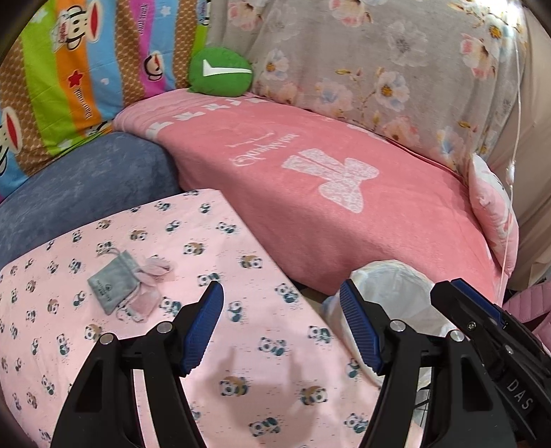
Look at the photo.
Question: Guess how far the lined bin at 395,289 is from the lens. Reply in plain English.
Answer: Measured from the camera, the lined bin at 395,289 is 402 mm away.

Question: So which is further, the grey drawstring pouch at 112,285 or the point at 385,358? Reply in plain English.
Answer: Looking at the grey drawstring pouch at 112,285 and the point at 385,358, the one further back is the grey drawstring pouch at 112,285.

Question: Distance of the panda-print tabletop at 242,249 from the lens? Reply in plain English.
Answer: The camera depth at the panda-print tabletop at 242,249 is 365 mm.

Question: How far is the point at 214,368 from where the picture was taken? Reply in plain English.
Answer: The distance from the camera to the point at 214,368 is 220 mm.

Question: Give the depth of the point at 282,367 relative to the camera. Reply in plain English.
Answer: The point at 282,367 sits 235 mm from the camera.

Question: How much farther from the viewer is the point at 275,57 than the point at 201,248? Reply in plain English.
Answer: The difference in camera distance, the point at 275,57 minus the point at 201,248, is 481 mm.

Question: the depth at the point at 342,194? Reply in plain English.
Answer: The point at 342,194 is at a depth of 459 mm.

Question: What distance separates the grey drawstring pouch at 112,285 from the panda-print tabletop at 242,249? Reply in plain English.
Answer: Measured point to point, the grey drawstring pouch at 112,285 and the panda-print tabletop at 242,249 are 231 mm apart.

